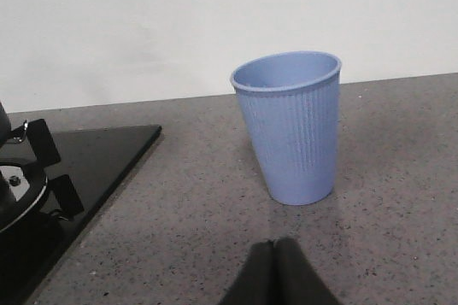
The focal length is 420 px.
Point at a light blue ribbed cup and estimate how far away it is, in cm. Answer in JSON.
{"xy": [287, 91], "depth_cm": 27.1}
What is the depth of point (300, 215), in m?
0.323
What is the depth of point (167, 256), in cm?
30.5
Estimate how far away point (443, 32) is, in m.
0.506
